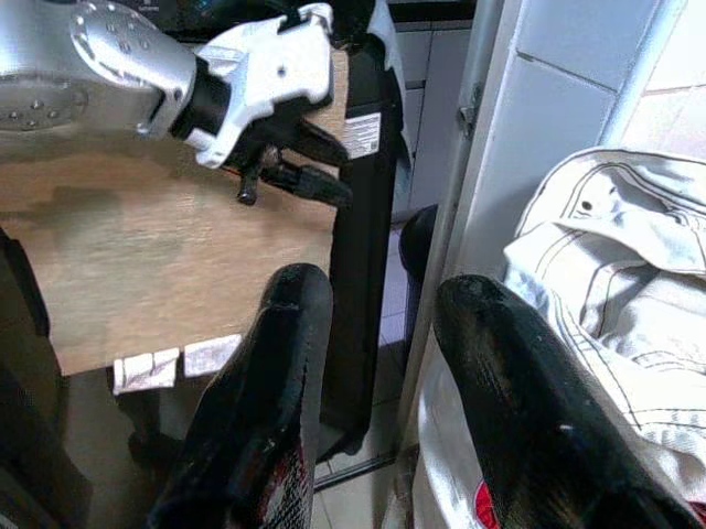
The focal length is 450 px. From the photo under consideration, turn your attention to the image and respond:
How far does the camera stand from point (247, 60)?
0.907 ft

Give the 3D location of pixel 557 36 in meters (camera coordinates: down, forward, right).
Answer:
(-0.194, 0.394, 0.194)

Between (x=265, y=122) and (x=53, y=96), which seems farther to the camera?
(x=265, y=122)

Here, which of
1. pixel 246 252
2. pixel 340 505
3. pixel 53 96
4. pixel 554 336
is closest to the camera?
pixel 554 336

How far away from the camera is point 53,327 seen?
51.3 centimetres

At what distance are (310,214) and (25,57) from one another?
359 mm

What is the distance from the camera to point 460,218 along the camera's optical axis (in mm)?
578

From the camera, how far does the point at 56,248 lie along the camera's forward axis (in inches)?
18.17

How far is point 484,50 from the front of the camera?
0.47m

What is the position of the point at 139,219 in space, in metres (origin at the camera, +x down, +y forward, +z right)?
(-0.036, 0.472, -0.214)

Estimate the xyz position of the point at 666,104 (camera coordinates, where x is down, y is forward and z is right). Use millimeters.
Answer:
(-125, 366, 273)

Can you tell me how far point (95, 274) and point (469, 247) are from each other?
0.45 meters

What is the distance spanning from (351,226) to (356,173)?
0.07m

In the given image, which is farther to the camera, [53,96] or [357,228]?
[357,228]

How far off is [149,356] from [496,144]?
498 millimetres

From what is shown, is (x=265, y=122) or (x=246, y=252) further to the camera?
(x=246, y=252)

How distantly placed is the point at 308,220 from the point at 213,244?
11.7 centimetres

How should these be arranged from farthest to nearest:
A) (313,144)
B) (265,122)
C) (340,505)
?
1. (340,505)
2. (313,144)
3. (265,122)

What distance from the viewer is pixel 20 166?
16.00 inches

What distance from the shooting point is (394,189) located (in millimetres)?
619

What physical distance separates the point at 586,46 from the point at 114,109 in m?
0.37

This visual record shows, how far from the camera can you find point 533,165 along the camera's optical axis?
45.1 centimetres

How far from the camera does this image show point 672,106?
0.37m
